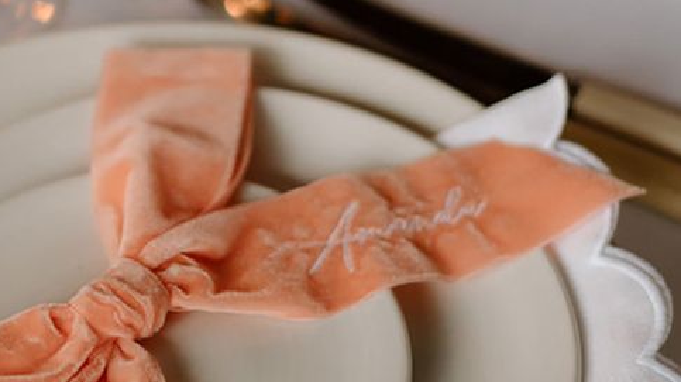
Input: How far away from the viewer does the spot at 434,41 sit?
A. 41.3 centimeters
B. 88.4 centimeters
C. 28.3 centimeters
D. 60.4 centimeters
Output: B.
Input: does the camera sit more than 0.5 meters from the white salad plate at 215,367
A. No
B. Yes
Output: B.
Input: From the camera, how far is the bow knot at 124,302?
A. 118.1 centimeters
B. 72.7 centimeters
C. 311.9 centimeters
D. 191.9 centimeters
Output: B.
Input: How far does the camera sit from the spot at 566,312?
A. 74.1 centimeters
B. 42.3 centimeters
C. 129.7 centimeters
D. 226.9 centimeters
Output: A.
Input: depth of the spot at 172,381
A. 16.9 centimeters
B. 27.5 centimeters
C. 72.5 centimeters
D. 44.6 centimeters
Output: C.
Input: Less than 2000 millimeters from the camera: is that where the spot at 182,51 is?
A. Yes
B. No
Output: A.
